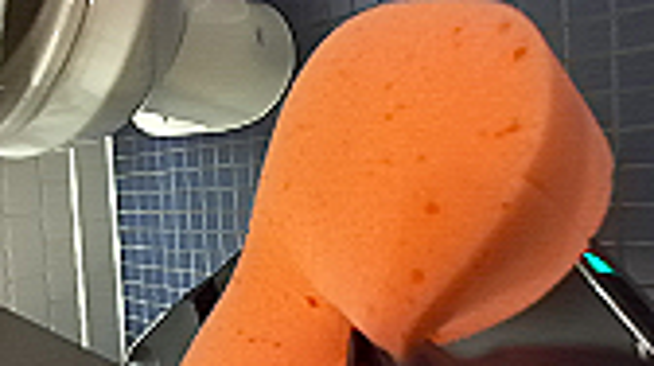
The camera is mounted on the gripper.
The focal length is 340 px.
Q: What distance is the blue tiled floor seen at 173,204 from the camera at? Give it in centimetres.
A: 87.0
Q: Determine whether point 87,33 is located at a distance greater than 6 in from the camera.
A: Yes
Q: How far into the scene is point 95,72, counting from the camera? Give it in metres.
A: 0.355
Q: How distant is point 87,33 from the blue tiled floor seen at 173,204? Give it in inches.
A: 23.4
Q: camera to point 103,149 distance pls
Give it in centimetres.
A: 95.7
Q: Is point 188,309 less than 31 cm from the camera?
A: No
